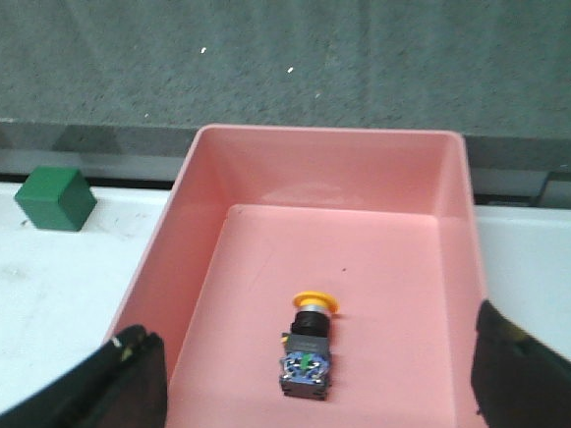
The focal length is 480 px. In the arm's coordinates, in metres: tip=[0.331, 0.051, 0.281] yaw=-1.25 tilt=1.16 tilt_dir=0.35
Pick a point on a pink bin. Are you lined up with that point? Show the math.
Pink bin: at (358, 215)
Where the gripper would land, going straight down: below the image
Offset right in the image ≈ 0.032 m
Offset up in the image ≈ 0.306 m
Image right, in the arm's axes = (cos(yaw), sin(yaw)) = (cos(-1.25), sin(-1.25)) = (0.315, -0.949)
Image up, in the arm's axes = (-sin(yaw), cos(yaw)) = (0.949, 0.315)
Move = offset right * image right + offset up * image up = 0.032 * (0.315, -0.949) + 0.306 * (0.949, 0.315) = (0.300, 0.066) m
Target = tip + move = (0.331, 0.051) + (0.300, 0.066) = (0.631, 0.117) m
Distance to move = sqrt(0.300^2 + 0.066^2) = 0.307 m
Lined up (within 0.02 m)? 0.307 >= 0.02, so no
